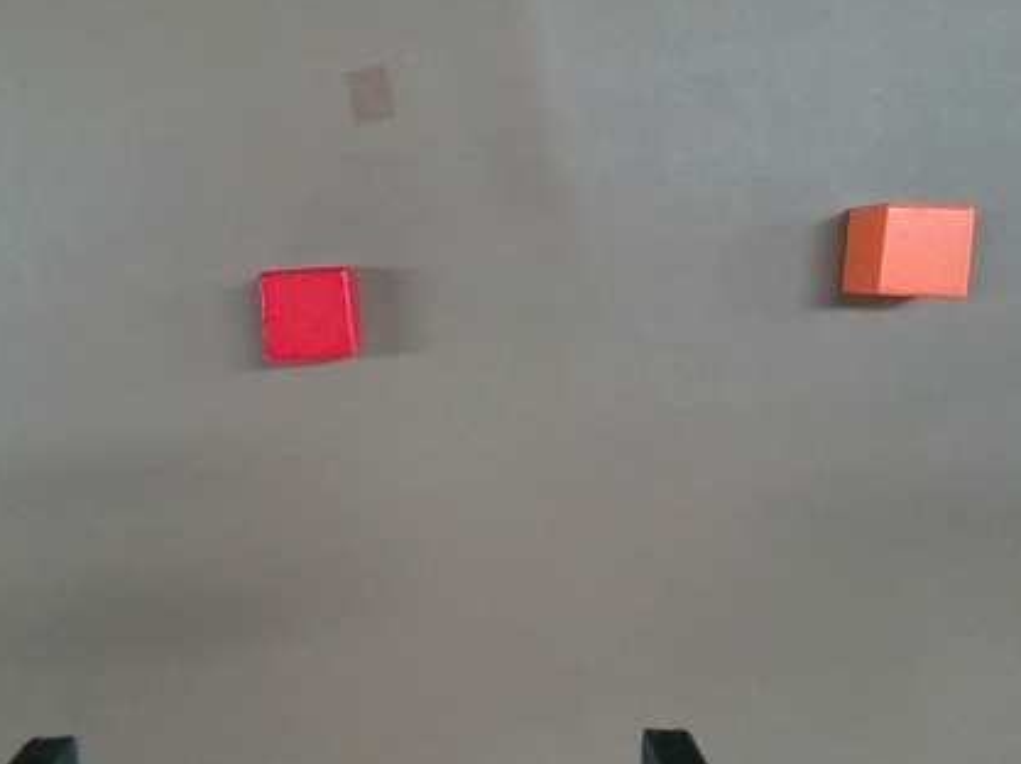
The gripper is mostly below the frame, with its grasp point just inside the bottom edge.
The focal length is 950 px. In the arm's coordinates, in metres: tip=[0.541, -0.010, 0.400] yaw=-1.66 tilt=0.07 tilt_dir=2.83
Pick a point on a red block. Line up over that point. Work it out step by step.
Red block: at (307, 302)
Spot straight below the gripper: (419, 394)
Error right in the image ≈ -0.058 m
Error up in the image ≈ 0.058 m
Image right, in the arm's axes = (cos(yaw), sin(yaw)) = (cos(-1.66), sin(-1.66)) = (-0.089, -0.996)
Image up, in the arm's axes = (-sin(yaw), cos(yaw)) = (0.996, -0.089)
Move = error right · image right + error up · image up = -0.058 · (-0.089, -0.996) + 0.058 · (0.996, -0.089) = (0.063, 0.053) m
Target = tip + move = (0.541, -0.010) + (0.063, 0.053) = (0.604, 0.043) m
Distance to move = √(0.063² + 0.053²) = 0.082 m
Lined up to begin with (within 0.02 m)? 0.082 ≥ 0.02, so no
